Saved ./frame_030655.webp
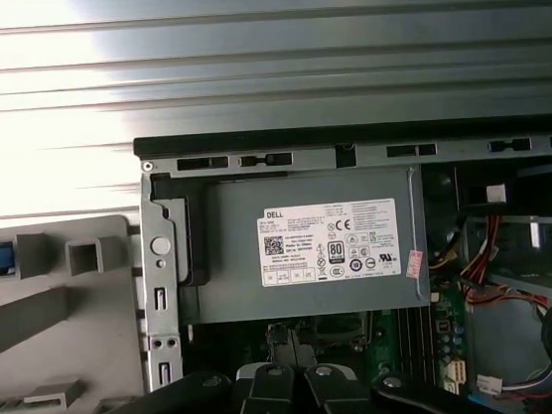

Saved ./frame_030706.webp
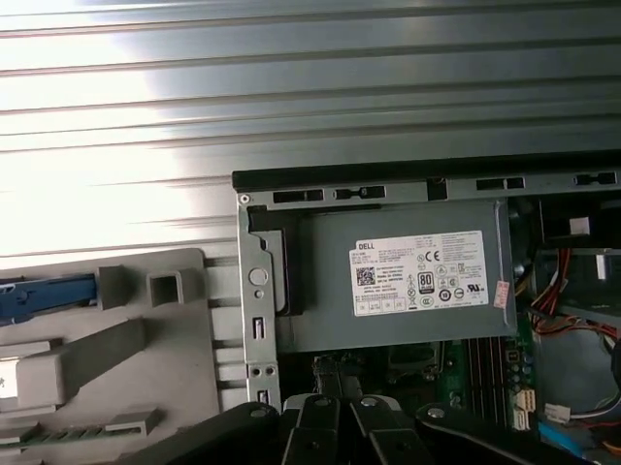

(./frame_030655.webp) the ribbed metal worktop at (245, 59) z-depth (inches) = 14.8
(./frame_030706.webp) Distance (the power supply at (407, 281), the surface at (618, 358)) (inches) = 9.3
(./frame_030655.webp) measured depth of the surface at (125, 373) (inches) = 14.1
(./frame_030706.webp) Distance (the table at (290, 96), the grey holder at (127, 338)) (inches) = 10.6
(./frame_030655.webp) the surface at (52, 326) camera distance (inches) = 13.1
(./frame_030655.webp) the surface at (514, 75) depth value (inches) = 15.4
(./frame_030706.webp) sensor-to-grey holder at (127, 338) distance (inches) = 12.9
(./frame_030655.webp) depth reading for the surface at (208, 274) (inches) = 8.4
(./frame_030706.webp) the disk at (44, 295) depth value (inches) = 10.3
